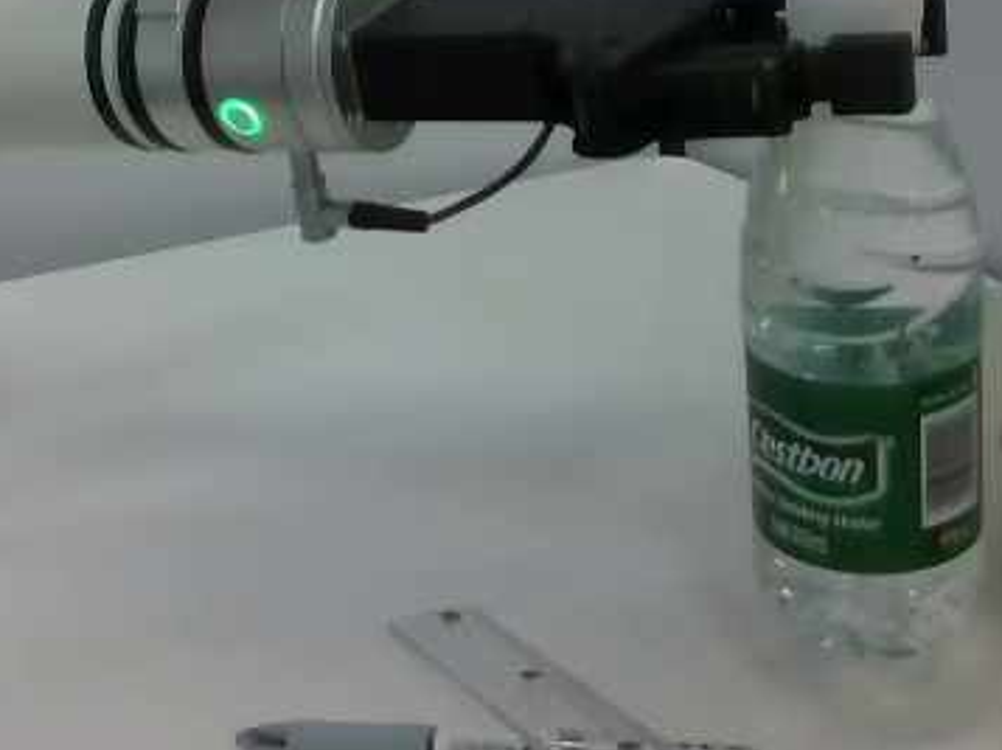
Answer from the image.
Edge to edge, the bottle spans 58 mm.
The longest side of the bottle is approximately 146 mm.
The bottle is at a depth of 419 mm.
